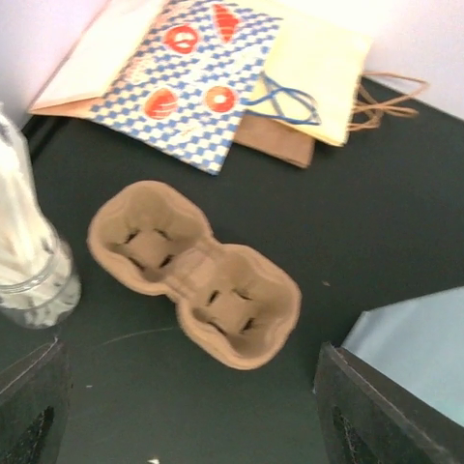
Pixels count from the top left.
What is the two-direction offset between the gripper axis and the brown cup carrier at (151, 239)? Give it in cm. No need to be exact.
The gripper should go 5cm left and 11cm down.
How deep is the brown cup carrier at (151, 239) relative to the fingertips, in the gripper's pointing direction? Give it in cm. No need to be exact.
Roughly 29cm ahead of the tips.
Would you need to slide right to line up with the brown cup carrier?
No
